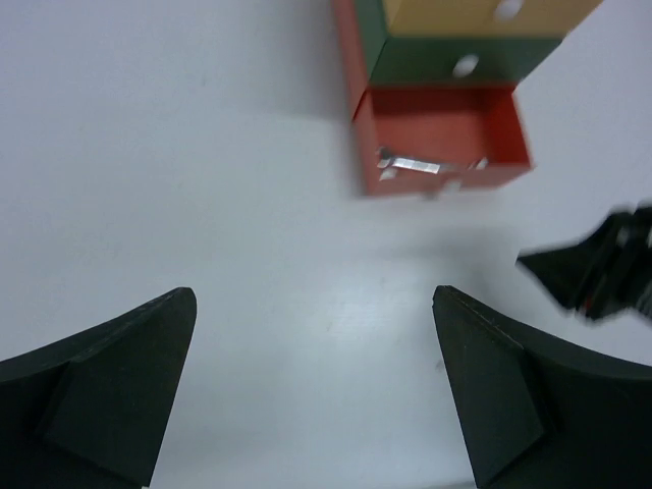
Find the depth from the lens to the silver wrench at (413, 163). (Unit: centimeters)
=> 49 centimeters.
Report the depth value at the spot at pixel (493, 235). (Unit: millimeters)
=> 502 millimeters.
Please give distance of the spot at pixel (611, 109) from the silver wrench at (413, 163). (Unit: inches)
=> 14 inches.
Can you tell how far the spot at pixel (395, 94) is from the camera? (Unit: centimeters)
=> 52 centimeters.
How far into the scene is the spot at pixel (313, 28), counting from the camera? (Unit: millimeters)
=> 534 millimeters.
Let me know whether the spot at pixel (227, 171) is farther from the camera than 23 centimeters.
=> Yes.
